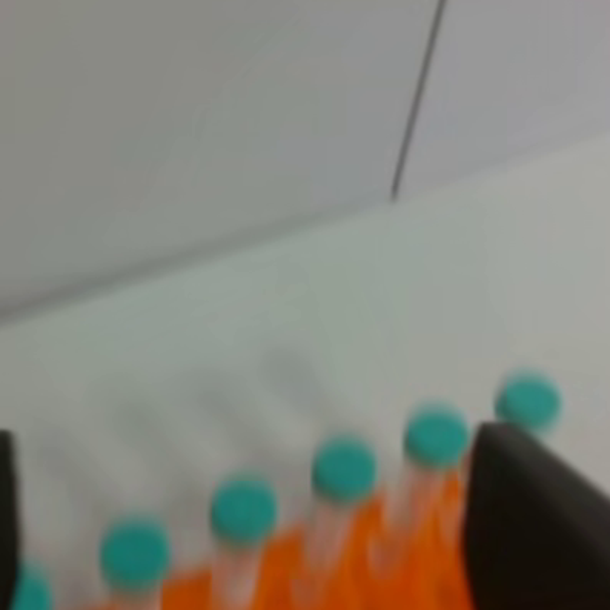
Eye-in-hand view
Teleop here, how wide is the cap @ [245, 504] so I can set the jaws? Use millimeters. Roughly 20 mm
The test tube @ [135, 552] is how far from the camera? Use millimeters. Roughly 282 mm
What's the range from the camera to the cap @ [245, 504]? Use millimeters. Roughly 283 mm
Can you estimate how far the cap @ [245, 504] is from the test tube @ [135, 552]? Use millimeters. Roughly 36 mm
